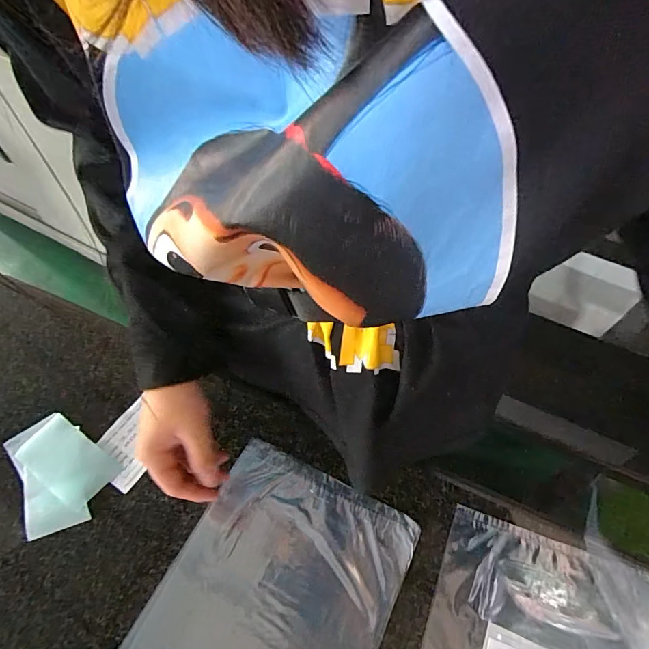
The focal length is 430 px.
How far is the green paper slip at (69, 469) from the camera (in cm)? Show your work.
Opposite edges: (43, 419), (80, 524)
Physical size ≈ 11.6 cm
Size in pixels = √((80 - 43)² + (524 - 419)²) = 111 px
Depth = focal length · physical size / size in pixels = 430 · 11.6 / 111 = 44.9 cm
